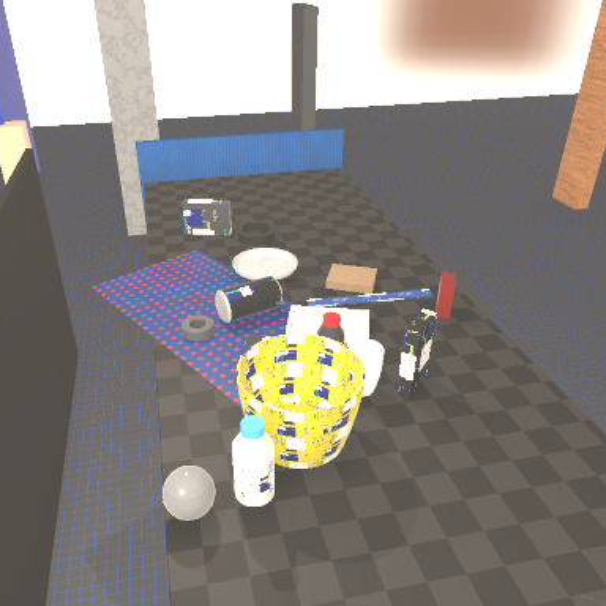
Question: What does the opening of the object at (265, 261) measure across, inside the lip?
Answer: about 14 centimeters

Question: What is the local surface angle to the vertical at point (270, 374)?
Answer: about 10°

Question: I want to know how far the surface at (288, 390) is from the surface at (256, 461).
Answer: about 22 centimeters

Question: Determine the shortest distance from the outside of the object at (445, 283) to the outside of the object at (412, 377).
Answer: about 19 centimeters

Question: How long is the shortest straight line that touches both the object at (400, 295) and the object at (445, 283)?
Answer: about 3 centimeters

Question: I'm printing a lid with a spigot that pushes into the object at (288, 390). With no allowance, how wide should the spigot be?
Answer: about 17 centimeters

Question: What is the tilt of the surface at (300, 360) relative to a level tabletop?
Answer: about 82°

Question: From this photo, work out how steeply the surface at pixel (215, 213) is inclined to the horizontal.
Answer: about 90°

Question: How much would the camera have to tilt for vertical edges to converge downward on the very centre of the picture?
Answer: about 59°

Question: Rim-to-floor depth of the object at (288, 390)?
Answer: about 12 centimeters

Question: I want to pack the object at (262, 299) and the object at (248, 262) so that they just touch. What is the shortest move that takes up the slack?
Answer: about 6 centimeters

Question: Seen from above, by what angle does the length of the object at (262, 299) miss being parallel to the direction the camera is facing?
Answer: about 56°

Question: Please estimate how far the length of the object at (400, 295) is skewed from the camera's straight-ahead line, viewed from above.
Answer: about 78°

